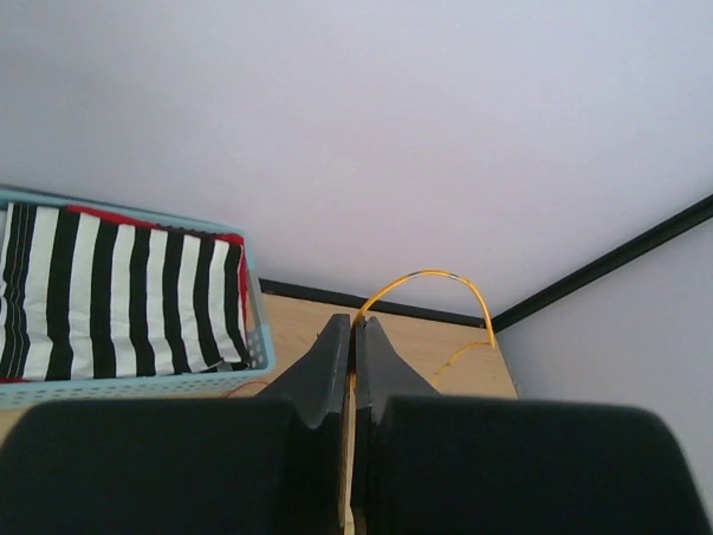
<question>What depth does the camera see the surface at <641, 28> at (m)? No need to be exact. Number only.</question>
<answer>0.49</answer>
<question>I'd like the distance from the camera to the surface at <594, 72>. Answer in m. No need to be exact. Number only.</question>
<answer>0.53</answer>
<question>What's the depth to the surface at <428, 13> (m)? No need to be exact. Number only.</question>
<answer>0.42</answer>
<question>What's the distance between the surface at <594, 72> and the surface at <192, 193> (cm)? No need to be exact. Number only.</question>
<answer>49</answer>
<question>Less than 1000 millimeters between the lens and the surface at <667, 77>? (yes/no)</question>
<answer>yes</answer>
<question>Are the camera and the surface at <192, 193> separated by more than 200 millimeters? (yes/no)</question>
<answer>yes</answer>
